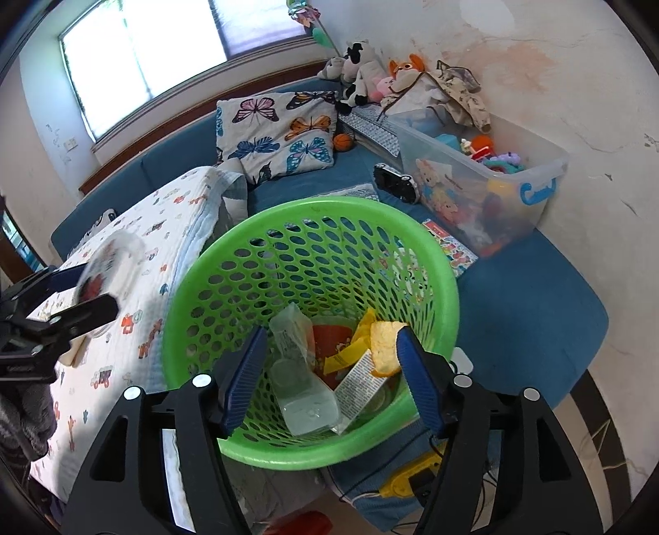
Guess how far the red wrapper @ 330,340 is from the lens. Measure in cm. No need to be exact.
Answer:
around 35 centimetres
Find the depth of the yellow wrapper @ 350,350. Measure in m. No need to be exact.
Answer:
around 0.31 metres
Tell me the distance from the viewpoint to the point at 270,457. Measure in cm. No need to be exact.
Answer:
around 12 centimetres
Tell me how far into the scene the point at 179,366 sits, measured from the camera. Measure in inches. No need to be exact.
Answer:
around 7 inches
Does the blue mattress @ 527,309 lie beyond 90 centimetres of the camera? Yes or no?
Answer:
no
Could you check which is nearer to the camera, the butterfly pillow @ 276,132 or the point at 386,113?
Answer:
the point at 386,113
